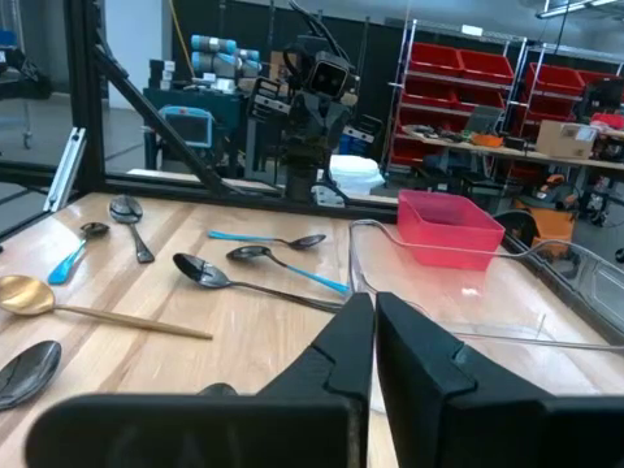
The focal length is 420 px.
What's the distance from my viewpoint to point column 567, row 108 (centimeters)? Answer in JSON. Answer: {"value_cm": 413.2}
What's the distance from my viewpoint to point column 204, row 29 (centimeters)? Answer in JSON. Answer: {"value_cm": 382.0}
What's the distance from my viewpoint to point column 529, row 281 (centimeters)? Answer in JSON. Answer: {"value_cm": 59.7}
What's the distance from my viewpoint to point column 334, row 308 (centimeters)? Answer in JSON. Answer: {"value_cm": 46.3}
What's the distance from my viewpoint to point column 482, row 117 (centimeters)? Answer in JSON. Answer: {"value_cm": 349.9}
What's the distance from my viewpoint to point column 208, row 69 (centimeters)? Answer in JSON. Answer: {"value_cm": 245.6}
